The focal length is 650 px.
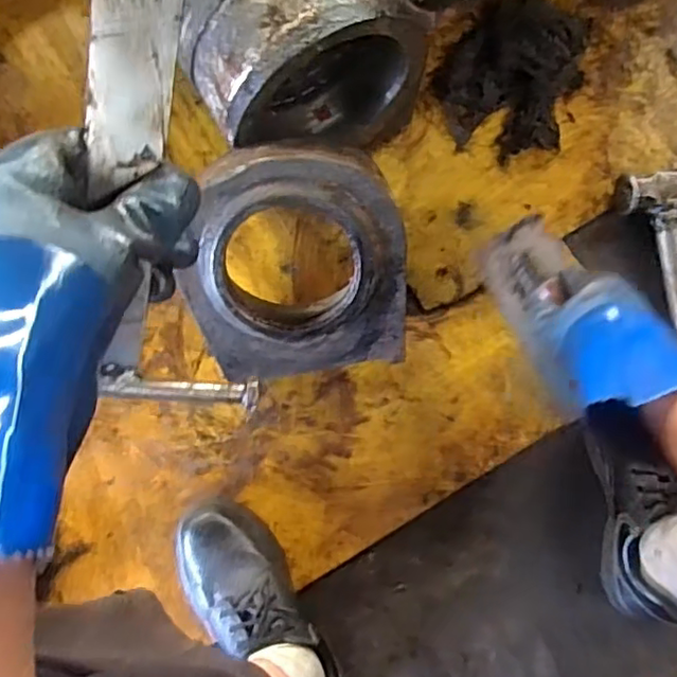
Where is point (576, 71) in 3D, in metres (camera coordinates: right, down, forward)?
(0.281, -0.315, 0.787)

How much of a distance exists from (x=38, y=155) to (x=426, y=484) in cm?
56.5

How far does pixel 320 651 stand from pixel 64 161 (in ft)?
1.745

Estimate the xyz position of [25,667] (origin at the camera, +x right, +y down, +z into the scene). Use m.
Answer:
(-0.125, 0.131, 0.256)

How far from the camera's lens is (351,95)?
773mm

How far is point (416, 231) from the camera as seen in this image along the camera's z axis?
0.788 m

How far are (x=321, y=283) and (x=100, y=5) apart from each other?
539mm

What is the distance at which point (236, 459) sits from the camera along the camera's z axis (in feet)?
2.490

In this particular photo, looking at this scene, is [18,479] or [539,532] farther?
[539,532]

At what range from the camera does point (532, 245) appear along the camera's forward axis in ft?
2.146

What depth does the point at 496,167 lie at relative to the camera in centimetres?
79.5

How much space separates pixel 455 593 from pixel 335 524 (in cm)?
14.9

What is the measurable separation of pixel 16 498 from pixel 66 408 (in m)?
0.043

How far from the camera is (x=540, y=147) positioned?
780mm

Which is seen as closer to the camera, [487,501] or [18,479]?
[18,479]

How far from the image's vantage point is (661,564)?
616mm

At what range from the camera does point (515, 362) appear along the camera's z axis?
2.489 feet

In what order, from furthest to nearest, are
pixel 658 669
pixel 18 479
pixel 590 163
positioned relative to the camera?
1. pixel 590 163
2. pixel 658 669
3. pixel 18 479

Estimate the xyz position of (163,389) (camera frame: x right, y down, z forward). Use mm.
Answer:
(-93, 27, 346)

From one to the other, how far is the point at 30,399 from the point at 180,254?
0.123 m

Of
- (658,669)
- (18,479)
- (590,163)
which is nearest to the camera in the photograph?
(18,479)

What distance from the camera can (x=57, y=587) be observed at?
0.725 m
